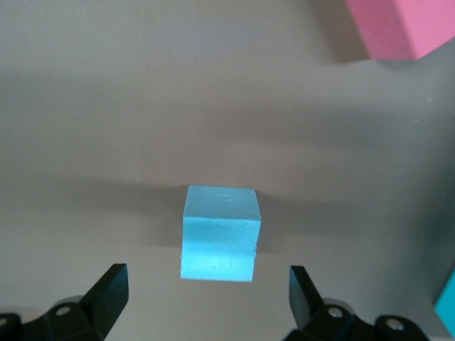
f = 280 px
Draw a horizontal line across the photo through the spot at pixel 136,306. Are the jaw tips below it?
No
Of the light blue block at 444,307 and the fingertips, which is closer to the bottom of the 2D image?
The light blue block at 444,307
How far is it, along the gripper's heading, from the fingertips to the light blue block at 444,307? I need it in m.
0.127 m
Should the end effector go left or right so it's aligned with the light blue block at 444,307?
Right
